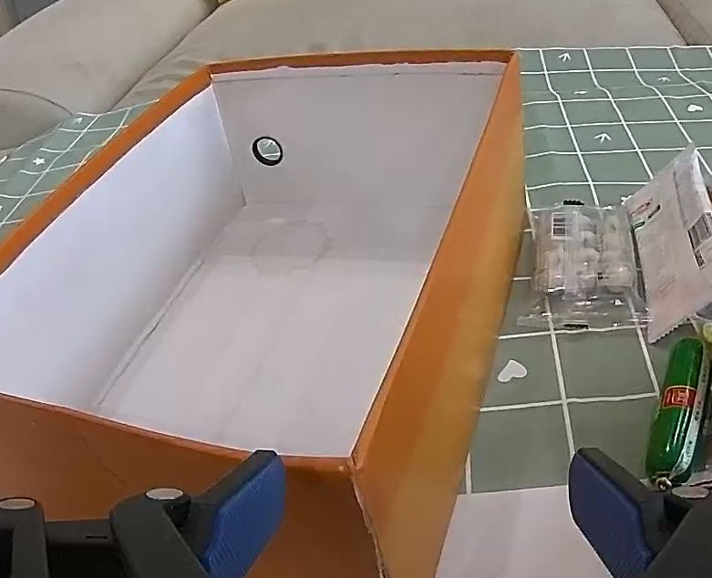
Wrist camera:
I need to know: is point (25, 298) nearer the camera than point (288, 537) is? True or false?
false
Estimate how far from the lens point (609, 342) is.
13.2in
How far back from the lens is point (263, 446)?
12.7in
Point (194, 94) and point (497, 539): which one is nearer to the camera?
point (497, 539)
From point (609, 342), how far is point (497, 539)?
5.0in
